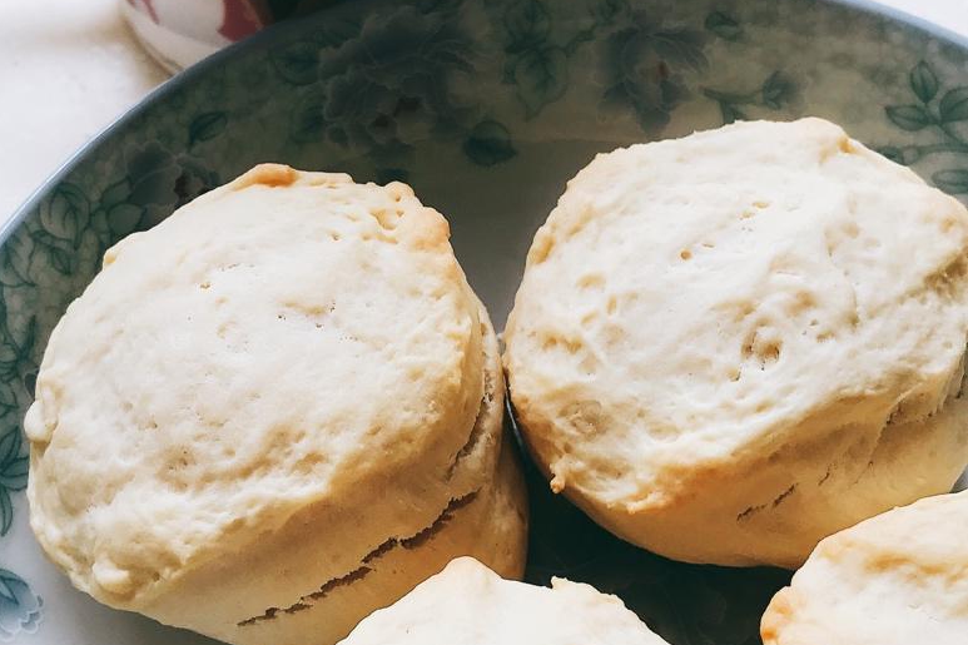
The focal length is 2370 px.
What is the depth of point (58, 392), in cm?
31.8
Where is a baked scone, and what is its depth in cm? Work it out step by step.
Pixel: (277, 416)
Edge pixels: (41, 541), (478, 301)
Size in pixels = √((478 - 41)² + (541 - 301)²) = 499 px
Physical size ≈ 6.5 cm
Distance = focal length × physical size / size in pixels = 2370 × 6.5 / 499 = 30.9 cm
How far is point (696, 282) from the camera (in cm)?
31.4
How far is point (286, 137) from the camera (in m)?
0.356
